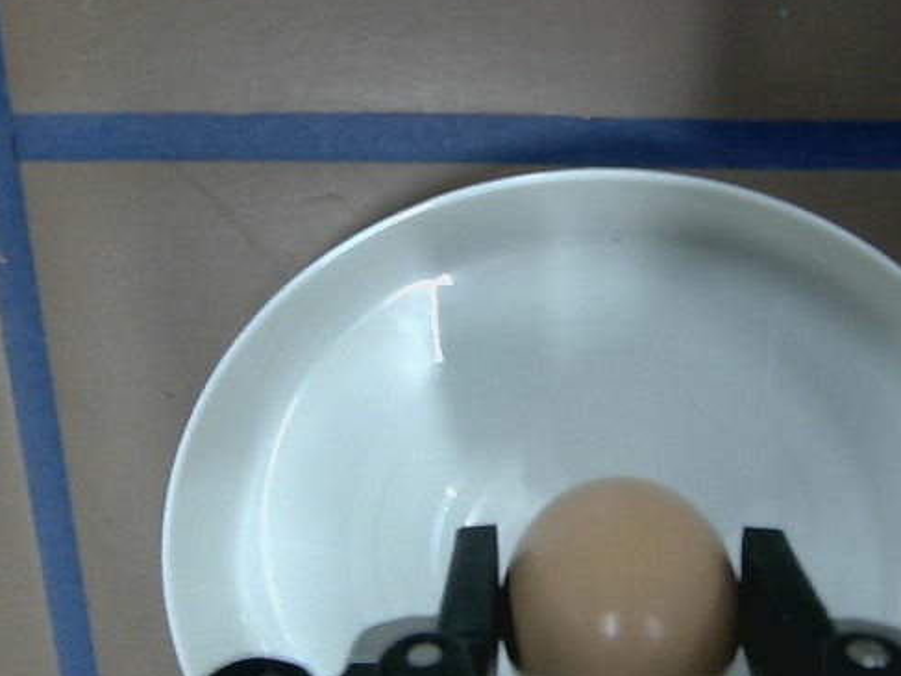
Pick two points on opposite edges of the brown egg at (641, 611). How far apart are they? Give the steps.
Physical size ≈ 3.5 cm
Edge pixels: (509, 611), (735, 611)
Apparent size = 735 - 509 = 226 px
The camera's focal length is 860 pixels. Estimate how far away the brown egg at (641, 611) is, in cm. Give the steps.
Depth = focal length * physical size / apparent size = 860 * 3.5 / 226 = 13.3 cm
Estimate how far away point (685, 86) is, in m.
0.170
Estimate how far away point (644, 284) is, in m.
0.175
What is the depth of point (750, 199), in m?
0.161
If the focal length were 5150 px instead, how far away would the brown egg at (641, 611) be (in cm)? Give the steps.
Depth = focal length * physical size / apparent size = 5150 * 3.5 / 226 = 79.8 cm
